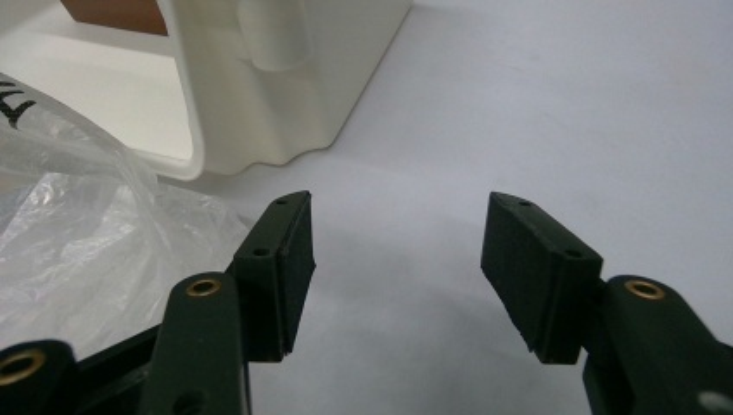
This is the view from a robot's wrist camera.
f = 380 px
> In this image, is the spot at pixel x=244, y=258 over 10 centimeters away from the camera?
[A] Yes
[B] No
[B] No
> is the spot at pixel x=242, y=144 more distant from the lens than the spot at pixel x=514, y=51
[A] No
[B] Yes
[A] No
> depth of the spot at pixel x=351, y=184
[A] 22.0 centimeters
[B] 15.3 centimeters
[B] 15.3 centimeters
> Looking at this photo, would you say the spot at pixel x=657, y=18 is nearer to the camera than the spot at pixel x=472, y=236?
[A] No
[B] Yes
[A] No
